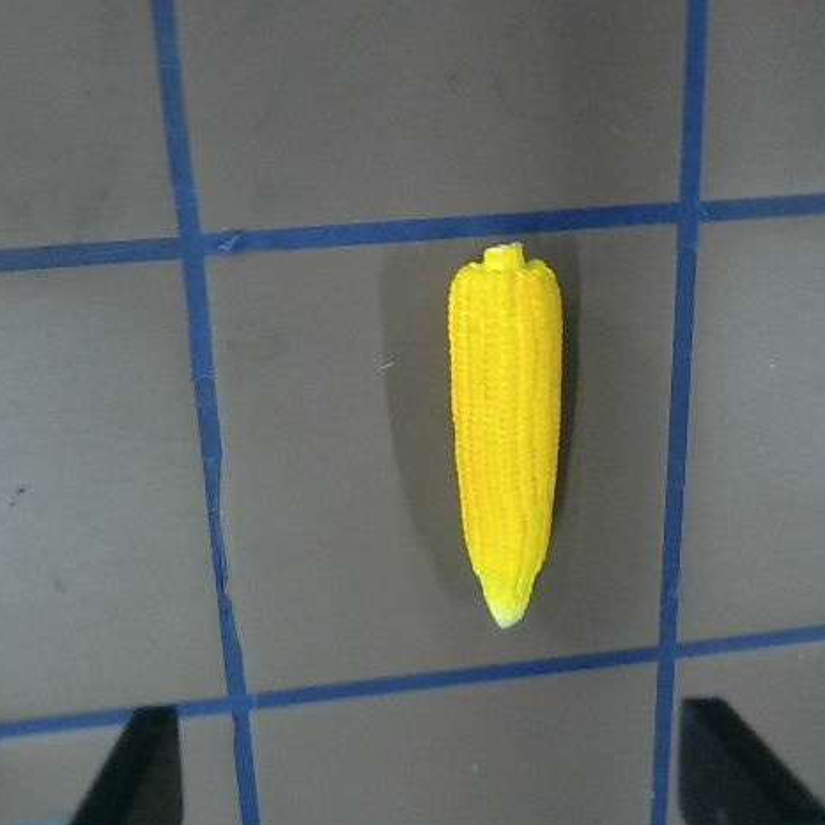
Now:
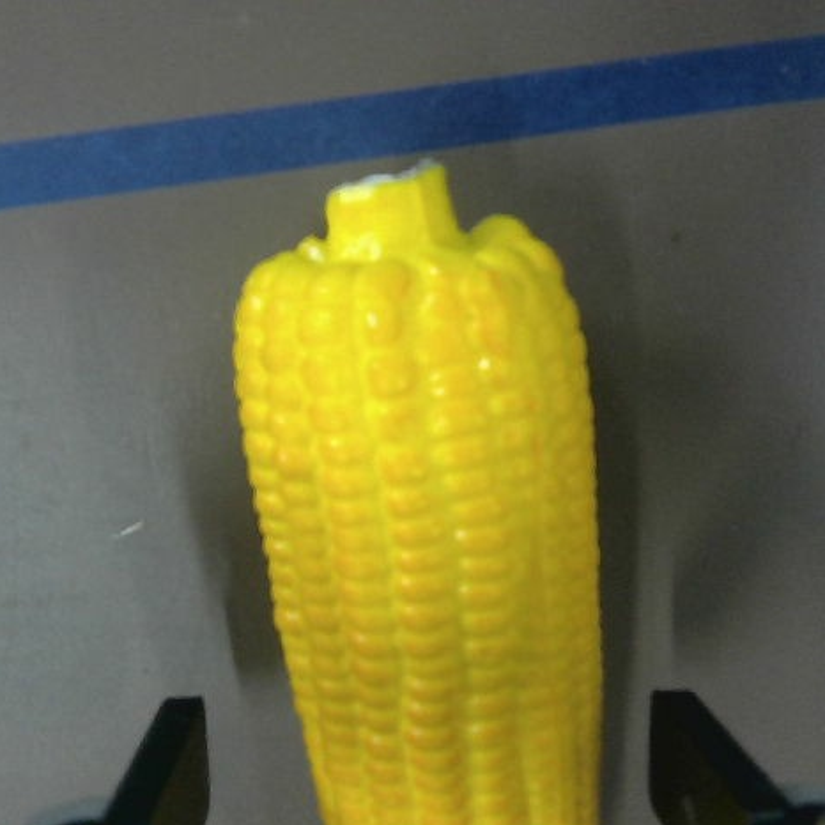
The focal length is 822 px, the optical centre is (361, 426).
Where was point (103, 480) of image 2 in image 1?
[382, 346]
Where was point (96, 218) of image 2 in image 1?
[395, 250]
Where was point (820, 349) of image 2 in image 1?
[648, 315]
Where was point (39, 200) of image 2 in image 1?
[377, 243]
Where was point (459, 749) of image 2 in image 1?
[517, 426]
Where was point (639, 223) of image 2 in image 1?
[583, 264]
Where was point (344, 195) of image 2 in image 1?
[492, 250]
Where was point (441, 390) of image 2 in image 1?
[521, 309]
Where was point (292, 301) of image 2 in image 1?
[477, 281]
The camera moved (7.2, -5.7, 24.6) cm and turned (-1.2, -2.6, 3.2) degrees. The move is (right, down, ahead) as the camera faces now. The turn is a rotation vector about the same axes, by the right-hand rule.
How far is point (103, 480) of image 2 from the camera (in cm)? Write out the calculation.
Same point in image 1: (382, 346)
Lens distortion: small
Corrected for the turn = (382, 346) rotated by (1.2, 2.6, -3.2) degrees = (414, 326)
Parallax in x = 414 - 103 = 311 px
Pixels from centre = 414 - 361 = 53 px
Depth = (focal length · move right - pixels from centre · move ahead) / parallax = (822 · 7.2 - 53 · 24.6) / 311 = (5918.4 - 1303.8) / 311 = 4614.6 / 311 = 14.8 cm
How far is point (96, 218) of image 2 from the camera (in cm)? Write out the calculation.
Same point in image 1: (395, 250)
Lens distortion: small
Corrected for the turn = (395, 250) rotated by (1.2, 2.6, -3.2) degrees = (422, 229)
Parallax in x = 422 - 96 = 326 px
Pixels from centre = 422 - 361 = 61 px
Depth = (focal length · move right - pixels from centre · move ahead) / parallax = (822 · 7.2 - 61 · 24.6) / 326 = (5918.4 - 1500.6) / 326 = 4417.8 / 326 = 13.6 cm
